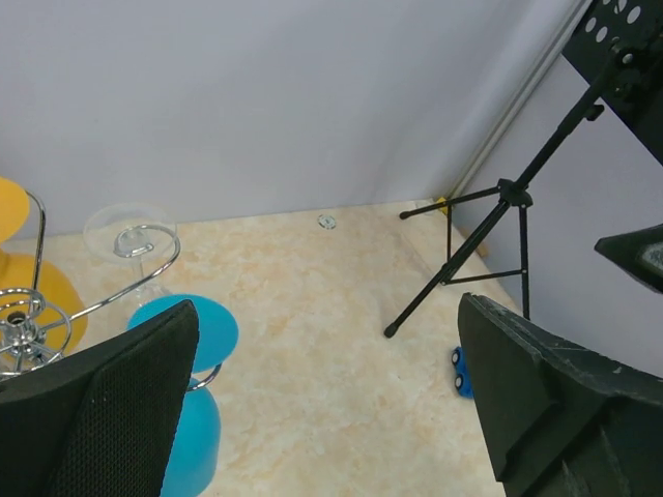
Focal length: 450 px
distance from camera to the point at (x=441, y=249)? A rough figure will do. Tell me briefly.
The point at (x=441, y=249) is at a depth of 103 centimeters.

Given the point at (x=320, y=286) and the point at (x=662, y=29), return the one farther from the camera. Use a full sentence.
Comparing the point at (x=320, y=286) with the point at (x=662, y=29), the object at greater depth is the point at (x=320, y=286).

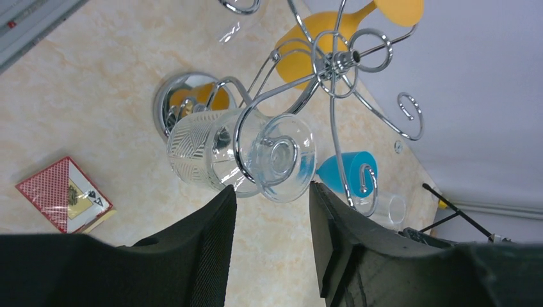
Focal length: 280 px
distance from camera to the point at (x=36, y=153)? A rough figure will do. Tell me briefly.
The point at (x=36, y=153) is at a depth of 36 centimeters.

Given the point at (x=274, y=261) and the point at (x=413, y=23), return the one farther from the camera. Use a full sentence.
Comparing the point at (x=274, y=261) with the point at (x=413, y=23), the object at greater depth is the point at (x=274, y=261).

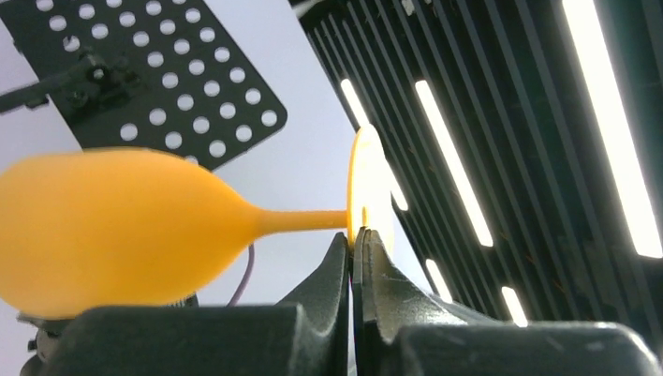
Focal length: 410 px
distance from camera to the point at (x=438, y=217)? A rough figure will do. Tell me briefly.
The point at (x=438, y=217) is at a depth of 310 centimeters.

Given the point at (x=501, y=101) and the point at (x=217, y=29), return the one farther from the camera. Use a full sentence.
Comparing the point at (x=501, y=101) with the point at (x=217, y=29), the object at greater depth is the point at (x=501, y=101).

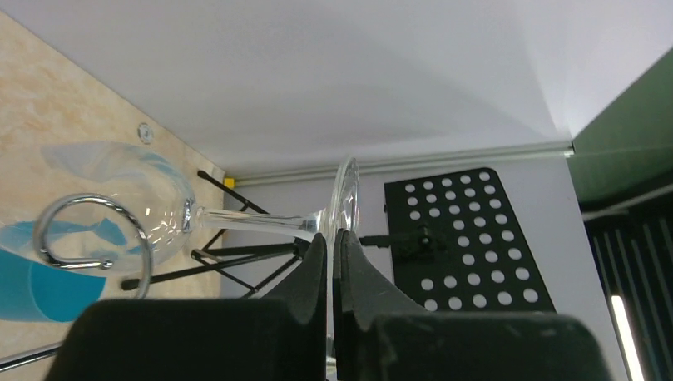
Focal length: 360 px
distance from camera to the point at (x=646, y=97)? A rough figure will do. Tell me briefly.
The point at (x=646, y=97) is at a depth of 110 centimeters.

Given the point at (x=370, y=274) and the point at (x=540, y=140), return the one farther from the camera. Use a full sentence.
Comparing the point at (x=370, y=274) with the point at (x=540, y=140), the object at greater depth is the point at (x=540, y=140).

